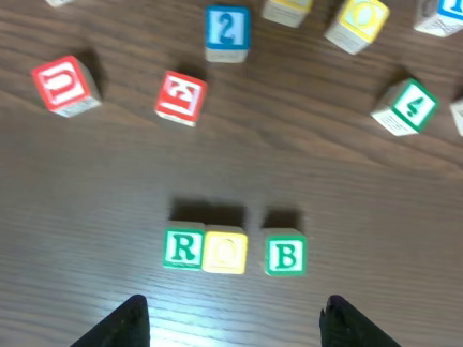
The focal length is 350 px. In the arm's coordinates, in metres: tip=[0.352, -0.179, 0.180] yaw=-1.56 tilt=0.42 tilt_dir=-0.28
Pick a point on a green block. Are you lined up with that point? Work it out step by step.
Green block: at (183, 237)
Going straight down, the gripper lands at: (203, 226)
Offset right in the picture ≈ -0.015 m
Offset up in the picture ≈ -0.008 m
Picture right, in the arm's axes = (cos(yaw), sin(yaw)) = (cos(-1.56), sin(-1.56)) = (0.011, -1.000)
Picture up, in the arm's axes = (-sin(yaw), cos(yaw)) = (1.000, 0.011)
Move = offset right × picture right + offset up × picture up = -0.015 × (0.011, -1.000) + (-0.008) × (1.000, 0.011) = (-0.008, 0.015) m
Goal = tip + move = (0.352, -0.179) + (-0.008, 0.015) = (0.344, -0.164) m
Length of the move = √((-0.008)² + 0.015²) = 0.017 m
Lined up (within 0.02 m)? 0.017 < 0.02, so yes
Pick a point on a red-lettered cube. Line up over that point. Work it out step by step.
Red-lettered cube: at (64, 81)
Going straight down, the gripper lands at: (203, 226)
Offset right in the picture ≈ -0.095 m
Offset up in the picture ≈ 0.100 m
Picture right, in the arm's axes = (cos(yaw), sin(yaw)) = (cos(-1.56), sin(-1.56)) = (0.011, -1.000)
Picture up, in the arm's axes = (-sin(yaw), cos(yaw)) = (1.000, 0.011)
Move = offset right × picture right + offset up × picture up = -0.095 × (0.011, -1.000) + 0.100 × (1.000, 0.011) = (0.099, 0.096) m
Goal = tip + move = (0.352, -0.179) + (0.099, 0.096) = (0.451, -0.083) m
Length of the move = √(0.099² + 0.096²) = 0.138 m
Lined up to begin with (within 0.02 m)? 0.138 ≥ 0.02, so no
